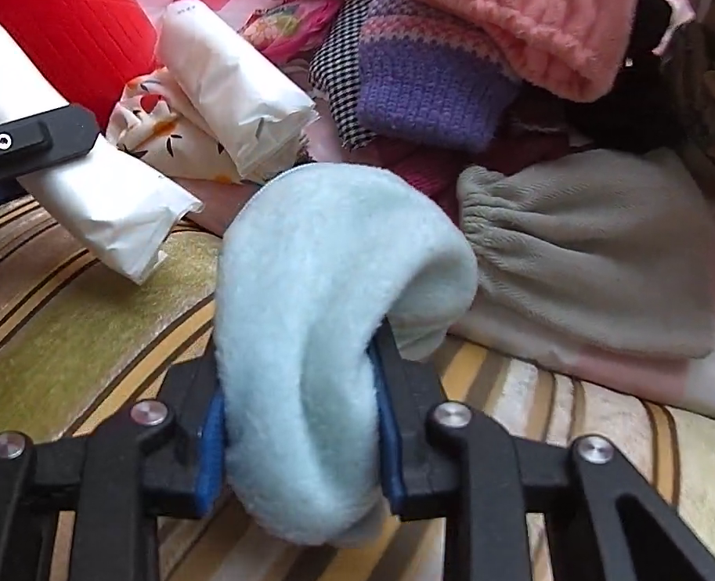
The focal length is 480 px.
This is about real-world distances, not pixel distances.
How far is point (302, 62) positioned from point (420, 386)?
0.201 meters

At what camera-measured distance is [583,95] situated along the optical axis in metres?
0.165

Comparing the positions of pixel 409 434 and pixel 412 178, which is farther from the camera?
pixel 412 178

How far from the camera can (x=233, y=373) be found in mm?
96

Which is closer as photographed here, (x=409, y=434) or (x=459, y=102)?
(x=409, y=434)

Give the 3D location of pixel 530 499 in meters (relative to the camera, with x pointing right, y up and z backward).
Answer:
(0.031, -0.038, -0.076)

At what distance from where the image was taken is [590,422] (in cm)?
15.9

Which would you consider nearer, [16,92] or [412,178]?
[16,92]

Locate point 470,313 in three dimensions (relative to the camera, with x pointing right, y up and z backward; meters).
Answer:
(0.046, -0.010, -0.194)

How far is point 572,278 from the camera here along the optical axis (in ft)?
0.587

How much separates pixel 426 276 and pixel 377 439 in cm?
4.6

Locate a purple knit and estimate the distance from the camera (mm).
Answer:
[430,78], 181 mm

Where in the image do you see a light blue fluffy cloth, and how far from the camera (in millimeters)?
(328, 321), 100 millimeters

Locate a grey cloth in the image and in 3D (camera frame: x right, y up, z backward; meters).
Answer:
(586, 250), at (0.093, 0.012, -0.178)

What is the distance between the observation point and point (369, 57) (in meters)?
0.190

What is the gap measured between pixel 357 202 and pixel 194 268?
0.097m

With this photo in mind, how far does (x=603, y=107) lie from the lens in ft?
0.592

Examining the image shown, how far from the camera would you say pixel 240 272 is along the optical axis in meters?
0.103

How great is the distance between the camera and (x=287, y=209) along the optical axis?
0.350 feet
